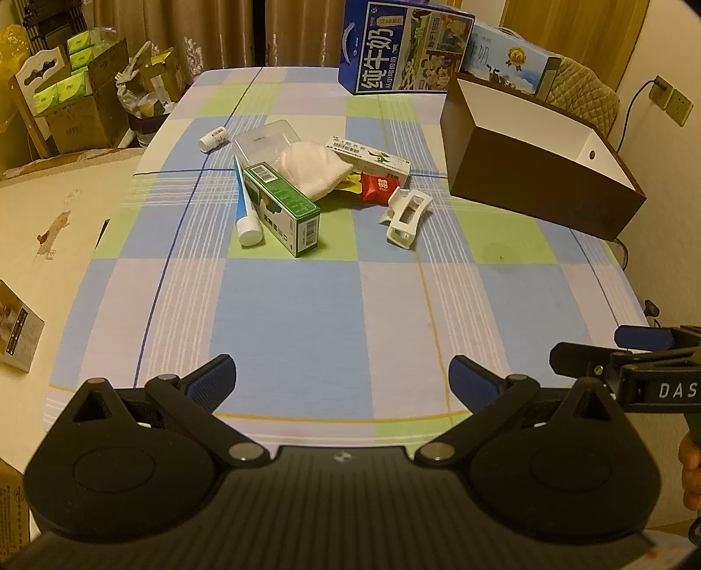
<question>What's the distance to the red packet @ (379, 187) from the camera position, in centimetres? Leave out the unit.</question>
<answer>41</answer>
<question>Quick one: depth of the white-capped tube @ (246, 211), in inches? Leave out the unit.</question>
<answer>14</answer>
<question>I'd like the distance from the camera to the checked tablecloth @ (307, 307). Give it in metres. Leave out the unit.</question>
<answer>0.33</answer>
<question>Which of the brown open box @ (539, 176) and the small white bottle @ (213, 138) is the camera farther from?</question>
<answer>small white bottle</answer>
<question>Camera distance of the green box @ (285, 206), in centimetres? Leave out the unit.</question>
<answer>33</answer>
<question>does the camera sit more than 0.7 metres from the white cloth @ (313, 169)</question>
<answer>No.</answer>
